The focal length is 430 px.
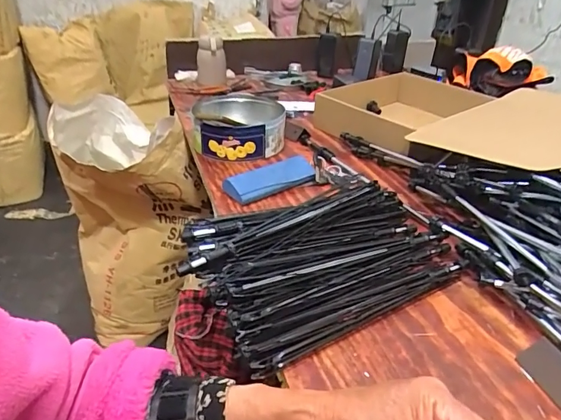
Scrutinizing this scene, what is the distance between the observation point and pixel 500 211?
0.671 m

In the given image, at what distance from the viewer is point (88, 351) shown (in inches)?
14.06

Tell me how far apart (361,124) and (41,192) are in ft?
6.746

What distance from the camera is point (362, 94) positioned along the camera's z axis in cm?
117.7

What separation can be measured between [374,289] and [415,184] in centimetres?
29.8

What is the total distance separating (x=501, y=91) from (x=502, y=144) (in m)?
0.237

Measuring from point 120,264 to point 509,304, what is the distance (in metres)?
1.121

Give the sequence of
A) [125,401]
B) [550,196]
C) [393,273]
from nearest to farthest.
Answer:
1. [125,401]
2. [393,273]
3. [550,196]

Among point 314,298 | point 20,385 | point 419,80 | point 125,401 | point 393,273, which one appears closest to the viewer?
point 20,385

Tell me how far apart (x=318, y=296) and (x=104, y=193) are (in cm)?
94.6

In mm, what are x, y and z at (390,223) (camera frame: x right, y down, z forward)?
(168, 21, 660)

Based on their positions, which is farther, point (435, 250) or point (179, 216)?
point (179, 216)

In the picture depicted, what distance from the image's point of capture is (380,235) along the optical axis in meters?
0.638

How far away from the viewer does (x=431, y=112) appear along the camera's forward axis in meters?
1.225

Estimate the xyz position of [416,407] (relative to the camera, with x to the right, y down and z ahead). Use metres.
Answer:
(0.086, 0.126, 0.276)

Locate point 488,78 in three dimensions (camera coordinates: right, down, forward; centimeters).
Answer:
(54.9, -34.7, 114.3)

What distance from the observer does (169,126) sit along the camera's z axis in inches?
43.29

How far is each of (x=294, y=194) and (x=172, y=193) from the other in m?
0.453

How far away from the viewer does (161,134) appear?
108.4 centimetres

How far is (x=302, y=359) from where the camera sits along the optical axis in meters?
0.459

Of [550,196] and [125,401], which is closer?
[125,401]

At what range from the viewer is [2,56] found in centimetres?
218.8

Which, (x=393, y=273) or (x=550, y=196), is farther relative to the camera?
(x=550, y=196)
